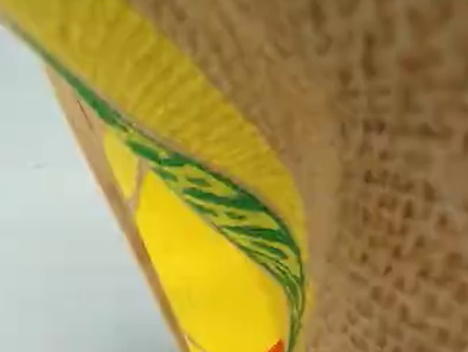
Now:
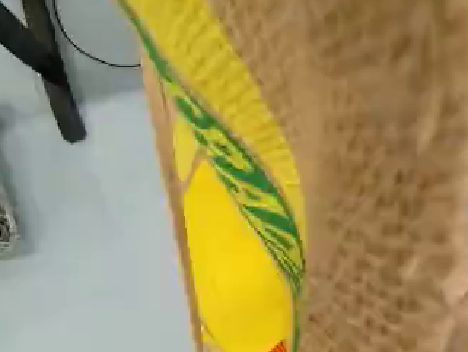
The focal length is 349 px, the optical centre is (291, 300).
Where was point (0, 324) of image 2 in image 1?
out of view
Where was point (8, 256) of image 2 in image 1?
out of view
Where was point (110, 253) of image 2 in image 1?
out of view
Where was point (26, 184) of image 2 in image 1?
out of view
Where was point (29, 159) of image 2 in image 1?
out of view
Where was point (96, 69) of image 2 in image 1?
out of view
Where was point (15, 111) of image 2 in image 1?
out of view
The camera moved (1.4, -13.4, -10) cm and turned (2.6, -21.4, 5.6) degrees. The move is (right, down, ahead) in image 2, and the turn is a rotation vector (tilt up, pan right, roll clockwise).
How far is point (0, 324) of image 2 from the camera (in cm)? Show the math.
Match in image 1: out of view, so can't triangulate
Estimated depth: about 115.6 cm
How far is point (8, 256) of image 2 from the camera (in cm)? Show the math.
Match in image 1: out of view, so can't triangulate
Estimated depth: about 113.9 cm
